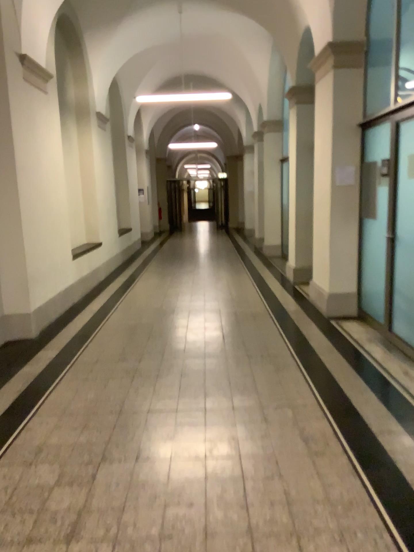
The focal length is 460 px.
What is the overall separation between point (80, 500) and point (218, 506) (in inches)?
27.1

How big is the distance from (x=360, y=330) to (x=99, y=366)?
270cm

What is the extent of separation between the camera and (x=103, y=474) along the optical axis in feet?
8.09

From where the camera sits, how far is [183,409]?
124 inches

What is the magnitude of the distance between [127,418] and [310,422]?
1.21 m

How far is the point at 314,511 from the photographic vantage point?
2131 mm

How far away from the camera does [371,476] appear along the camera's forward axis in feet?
7.79

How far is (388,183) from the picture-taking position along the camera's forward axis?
14.2 ft

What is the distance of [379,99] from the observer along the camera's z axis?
441 cm

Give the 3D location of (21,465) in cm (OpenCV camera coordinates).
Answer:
(-104, 110, 256)

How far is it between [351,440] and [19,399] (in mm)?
2380

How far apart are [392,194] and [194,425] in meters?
2.85

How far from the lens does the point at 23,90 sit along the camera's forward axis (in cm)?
485

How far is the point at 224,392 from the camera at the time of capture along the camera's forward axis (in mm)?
3406

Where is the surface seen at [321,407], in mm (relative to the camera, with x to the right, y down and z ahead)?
(789, 942, 3125)

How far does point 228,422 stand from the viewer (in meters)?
2.96

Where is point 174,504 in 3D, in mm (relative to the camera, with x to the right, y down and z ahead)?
(-152, 1136, 2209)
